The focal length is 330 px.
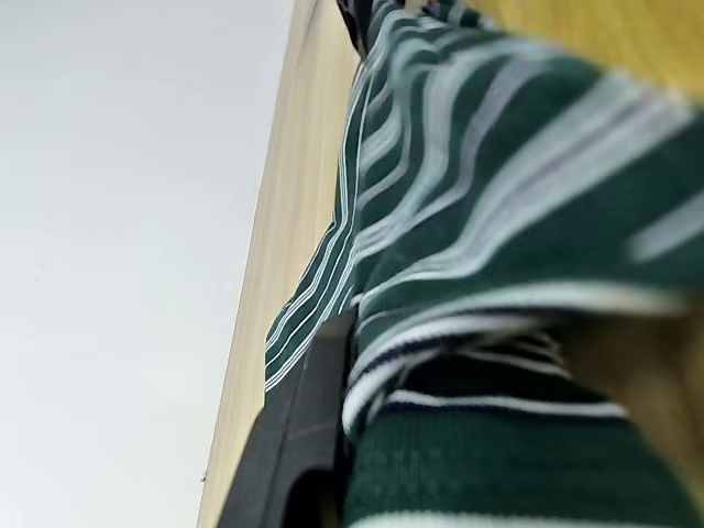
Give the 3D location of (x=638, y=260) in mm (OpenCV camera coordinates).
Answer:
(56, -5, 66)

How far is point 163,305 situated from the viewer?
2.020 ft

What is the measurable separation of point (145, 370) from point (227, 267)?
0.753ft

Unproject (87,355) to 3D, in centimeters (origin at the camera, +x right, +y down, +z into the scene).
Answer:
(-45.1, 11.7, 55.6)

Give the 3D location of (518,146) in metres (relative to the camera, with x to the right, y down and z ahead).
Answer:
(0.040, -0.035, 0.083)

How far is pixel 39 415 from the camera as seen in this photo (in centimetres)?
50.3

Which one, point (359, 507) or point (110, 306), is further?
point (110, 306)

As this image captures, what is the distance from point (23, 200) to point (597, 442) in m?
0.822

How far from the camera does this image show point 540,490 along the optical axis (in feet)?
0.158

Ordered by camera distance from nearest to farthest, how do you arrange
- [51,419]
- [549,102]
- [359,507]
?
[359,507] < [549,102] < [51,419]

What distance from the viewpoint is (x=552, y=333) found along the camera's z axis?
0.229 feet

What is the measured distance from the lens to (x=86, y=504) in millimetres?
505

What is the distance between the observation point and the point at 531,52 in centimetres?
9.1

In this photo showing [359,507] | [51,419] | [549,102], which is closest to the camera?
[359,507]

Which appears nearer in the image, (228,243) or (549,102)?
(549,102)

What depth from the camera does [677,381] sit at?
7.2 cm

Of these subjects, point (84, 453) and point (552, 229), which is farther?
point (84, 453)

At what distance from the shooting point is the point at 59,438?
1.671ft

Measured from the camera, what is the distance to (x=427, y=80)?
12.0 centimetres

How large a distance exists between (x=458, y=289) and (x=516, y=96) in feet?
0.171

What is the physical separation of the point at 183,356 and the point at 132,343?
84mm

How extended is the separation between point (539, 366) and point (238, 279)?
667 millimetres

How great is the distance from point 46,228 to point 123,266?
136 mm
